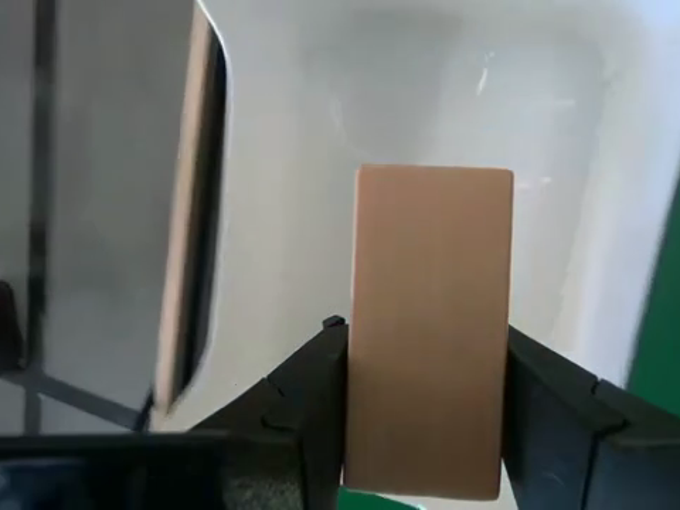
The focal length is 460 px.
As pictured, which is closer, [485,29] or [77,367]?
[485,29]

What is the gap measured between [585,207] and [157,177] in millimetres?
1211

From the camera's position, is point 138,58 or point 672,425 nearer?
point 672,425

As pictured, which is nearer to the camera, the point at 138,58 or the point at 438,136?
the point at 438,136

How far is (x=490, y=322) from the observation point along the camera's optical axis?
80 millimetres

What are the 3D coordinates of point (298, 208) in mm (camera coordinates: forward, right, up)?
(187, -16, 19)

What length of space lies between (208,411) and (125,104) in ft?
4.120

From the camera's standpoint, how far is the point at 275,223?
18.2 cm

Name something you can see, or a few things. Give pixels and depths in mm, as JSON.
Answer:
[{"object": "tan bar", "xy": [431, 326], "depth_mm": 81}]

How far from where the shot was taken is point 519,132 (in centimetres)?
17.6

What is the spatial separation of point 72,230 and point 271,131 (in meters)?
1.378

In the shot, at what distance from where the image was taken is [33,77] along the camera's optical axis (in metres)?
1.318

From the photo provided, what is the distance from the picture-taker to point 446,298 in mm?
81

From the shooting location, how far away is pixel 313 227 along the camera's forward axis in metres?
0.186

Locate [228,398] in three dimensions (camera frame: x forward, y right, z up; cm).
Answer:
(17.4, -4.1, -5.4)

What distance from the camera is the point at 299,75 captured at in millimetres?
180

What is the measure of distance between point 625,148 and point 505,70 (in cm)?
5.5

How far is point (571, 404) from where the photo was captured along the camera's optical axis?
6.3 cm
